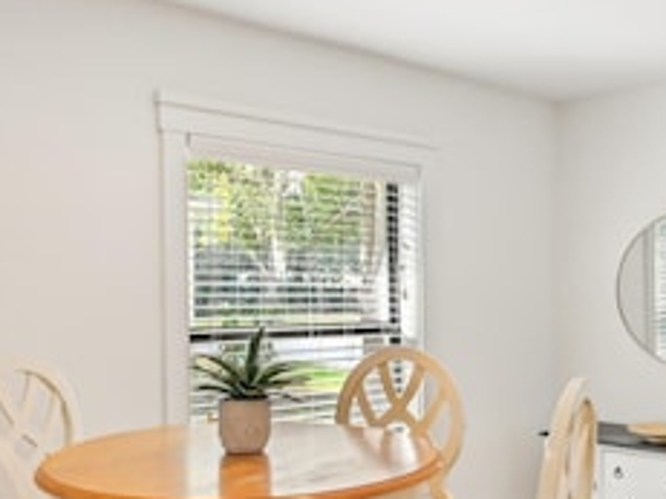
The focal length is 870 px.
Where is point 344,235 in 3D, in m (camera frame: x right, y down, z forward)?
(0.05, -0.05, 3.49)

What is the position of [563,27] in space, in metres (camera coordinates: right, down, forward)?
(0.84, -0.80, 3.15)

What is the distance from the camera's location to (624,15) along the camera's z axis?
3.01m

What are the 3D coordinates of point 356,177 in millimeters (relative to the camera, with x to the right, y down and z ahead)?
(100, -283, 3495)

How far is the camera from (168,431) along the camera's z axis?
7.42 feet

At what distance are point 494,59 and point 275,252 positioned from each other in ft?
4.05

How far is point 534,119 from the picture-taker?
4.25 m

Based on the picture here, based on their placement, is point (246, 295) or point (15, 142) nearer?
point (15, 142)

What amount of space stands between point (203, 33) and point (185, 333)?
103cm

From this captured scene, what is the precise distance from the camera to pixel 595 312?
4142mm

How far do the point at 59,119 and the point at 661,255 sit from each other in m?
2.65

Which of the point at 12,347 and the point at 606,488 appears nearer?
the point at 12,347

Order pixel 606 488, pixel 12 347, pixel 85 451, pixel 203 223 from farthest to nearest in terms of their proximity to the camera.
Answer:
pixel 606 488
pixel 203 223
pixel 12 347
pixel 85 451

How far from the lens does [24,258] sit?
2.61 m

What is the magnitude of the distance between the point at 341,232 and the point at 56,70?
1.25 metres

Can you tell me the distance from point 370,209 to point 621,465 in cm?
151

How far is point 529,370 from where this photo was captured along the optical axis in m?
4.13

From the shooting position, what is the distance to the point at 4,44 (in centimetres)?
262

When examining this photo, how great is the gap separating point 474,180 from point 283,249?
1.12m

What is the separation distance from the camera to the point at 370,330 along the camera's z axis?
11.7 ft

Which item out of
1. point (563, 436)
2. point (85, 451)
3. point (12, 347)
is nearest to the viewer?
point (563, 436)

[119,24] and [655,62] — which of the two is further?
[655,62]

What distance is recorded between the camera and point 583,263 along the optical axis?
165 inches
